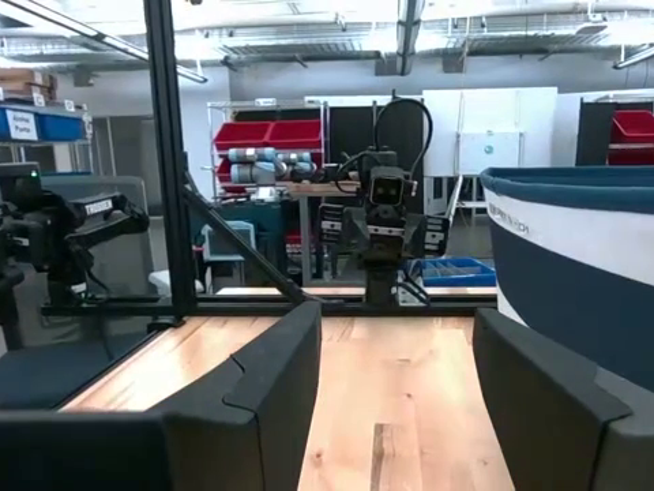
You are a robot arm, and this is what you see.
<question>Need depth of pixel column 338, row 21 from the camera.</question>
<answer>4.60 m</answer>
<question>Distance from camera to pixel column 469, row 116 minus distance to pixel column 225, row 351: what is it?</question>
<answer>4.22 m</answer>
<question>Straight-line distance, pixel column 225, row 351 to pixel column 126, row 156?</question>
<answer>5.06 m</answer>
